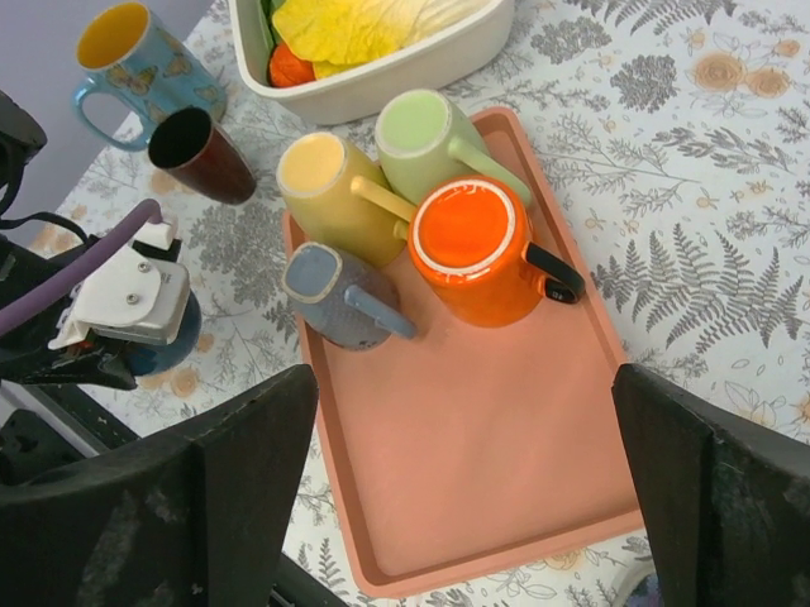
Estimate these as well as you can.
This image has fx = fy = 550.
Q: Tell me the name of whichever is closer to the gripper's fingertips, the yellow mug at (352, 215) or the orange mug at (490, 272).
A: the orange mug
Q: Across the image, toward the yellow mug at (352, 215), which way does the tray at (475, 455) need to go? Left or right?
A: left
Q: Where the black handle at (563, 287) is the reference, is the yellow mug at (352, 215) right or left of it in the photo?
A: left
